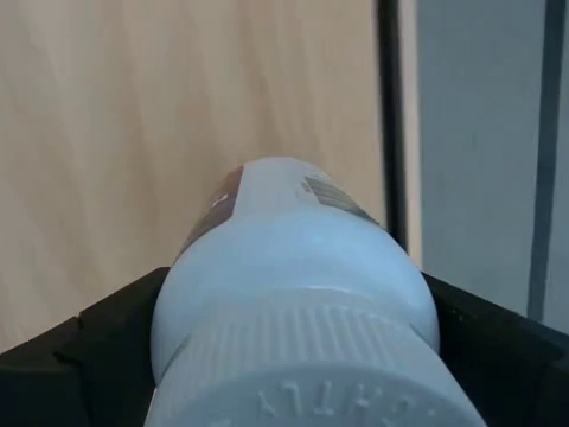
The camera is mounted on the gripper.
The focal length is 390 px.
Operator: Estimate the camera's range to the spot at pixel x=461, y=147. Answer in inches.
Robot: Roughly 49 in.
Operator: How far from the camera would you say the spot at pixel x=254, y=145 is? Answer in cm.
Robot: Estimated at 19 cm.
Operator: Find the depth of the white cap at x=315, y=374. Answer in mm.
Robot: Estimated at 51 mm.
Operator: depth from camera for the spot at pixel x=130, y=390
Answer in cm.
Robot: Roughly 7 cm from the viewpoint.
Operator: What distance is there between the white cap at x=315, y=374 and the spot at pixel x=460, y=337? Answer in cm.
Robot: Around 4 cm, point to point.
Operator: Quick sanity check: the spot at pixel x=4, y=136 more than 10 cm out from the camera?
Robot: yes
